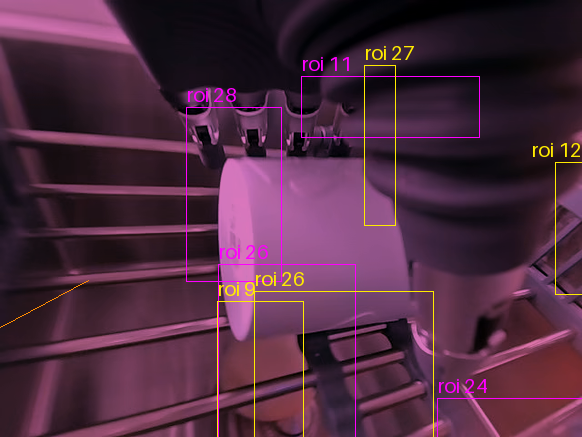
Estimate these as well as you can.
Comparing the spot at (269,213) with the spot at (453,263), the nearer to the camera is the spot at (453,263).
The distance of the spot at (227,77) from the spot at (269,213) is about 5.6 centimetres.
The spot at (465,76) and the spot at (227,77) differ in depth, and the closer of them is the spot at (465,76).
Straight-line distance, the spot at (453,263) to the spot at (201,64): 8.1 centimetres.
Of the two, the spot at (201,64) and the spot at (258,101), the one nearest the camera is the spot at (201,64).
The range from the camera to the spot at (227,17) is 6.2 centimetres.
